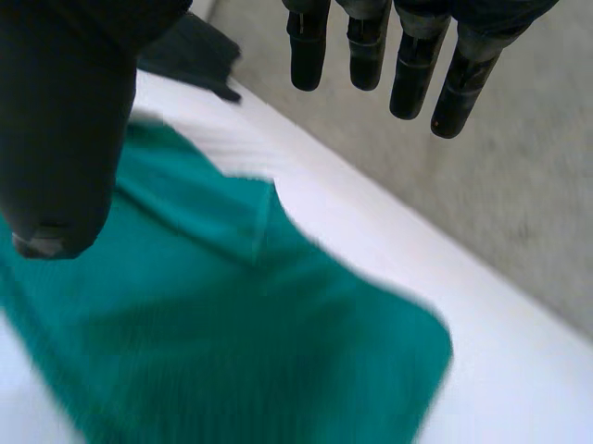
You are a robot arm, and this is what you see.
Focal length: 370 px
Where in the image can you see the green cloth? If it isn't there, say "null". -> (231,333)
